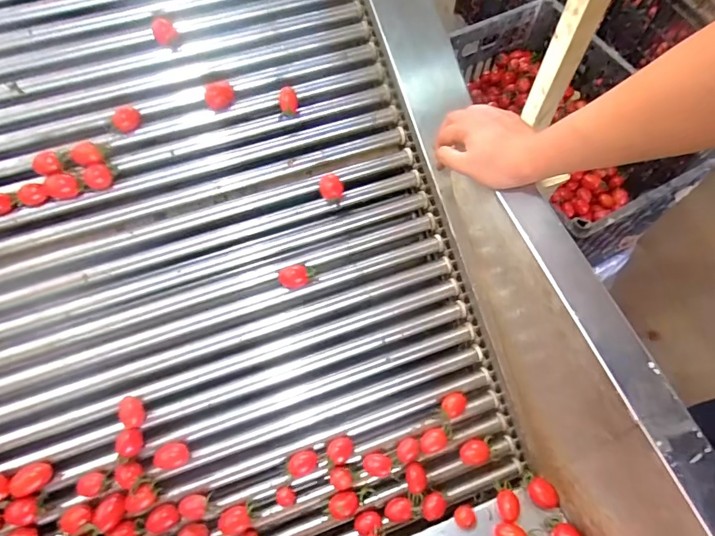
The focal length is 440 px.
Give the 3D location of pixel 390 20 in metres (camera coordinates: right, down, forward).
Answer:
(0.048, -0.358, 0.639)

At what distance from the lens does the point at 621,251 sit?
36.65 inches

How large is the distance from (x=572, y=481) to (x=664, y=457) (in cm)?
16.0

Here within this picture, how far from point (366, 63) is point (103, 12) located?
34.4 centimetres

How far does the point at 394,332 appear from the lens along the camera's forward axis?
1.890 ft

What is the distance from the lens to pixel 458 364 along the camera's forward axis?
0.581 meters

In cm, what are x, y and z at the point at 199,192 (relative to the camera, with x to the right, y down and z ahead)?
(-20.0, -9.6, 56.1)

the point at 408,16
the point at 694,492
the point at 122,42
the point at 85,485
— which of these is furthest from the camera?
the point at 408,16

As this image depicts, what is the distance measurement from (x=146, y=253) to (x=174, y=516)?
31.0 centimetres

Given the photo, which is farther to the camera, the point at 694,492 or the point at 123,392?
the point at 123,392

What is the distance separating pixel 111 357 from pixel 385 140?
0.436m

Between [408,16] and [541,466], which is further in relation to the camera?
[408,16]

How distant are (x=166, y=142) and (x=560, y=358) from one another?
0.518 metres

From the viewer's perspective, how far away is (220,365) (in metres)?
0.548

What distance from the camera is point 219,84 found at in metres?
0.558

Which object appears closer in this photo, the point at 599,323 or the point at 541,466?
the point at 599,323

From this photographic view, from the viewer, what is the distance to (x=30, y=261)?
520mm

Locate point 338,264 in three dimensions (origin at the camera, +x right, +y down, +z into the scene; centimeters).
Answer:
(-2.5, -0.4, 57.8)

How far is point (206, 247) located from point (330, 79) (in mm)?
277

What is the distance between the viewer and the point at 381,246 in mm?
588

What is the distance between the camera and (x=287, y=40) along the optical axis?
595mm

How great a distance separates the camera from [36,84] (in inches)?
21.55

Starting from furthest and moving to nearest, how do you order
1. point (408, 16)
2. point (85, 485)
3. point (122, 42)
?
1. point (408, 16)
2. point (122, 42)
3. point (85, 485)
